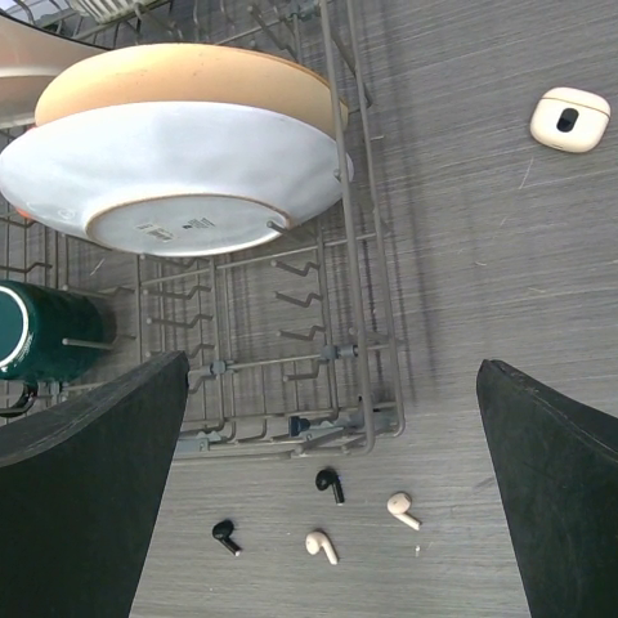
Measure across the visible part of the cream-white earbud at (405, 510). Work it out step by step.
Actual span ≈ 3.2 cm
Edge pixels: (391, 496), (420, 525)
Span in the image = √((420 − 391)² + (525 − 496)²) = 41 px
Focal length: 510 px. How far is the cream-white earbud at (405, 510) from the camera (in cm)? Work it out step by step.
Depth = focal length × actual span / span in the image = 510 × 3.2 / 41 = 39.8 cm
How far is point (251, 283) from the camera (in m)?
0.471
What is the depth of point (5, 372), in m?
0.399
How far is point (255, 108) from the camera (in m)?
0.246
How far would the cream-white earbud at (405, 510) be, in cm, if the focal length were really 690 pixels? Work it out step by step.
Depth = focal length × actual span / span in the image = 690 × 3.2 / 41 = 53.9 cm
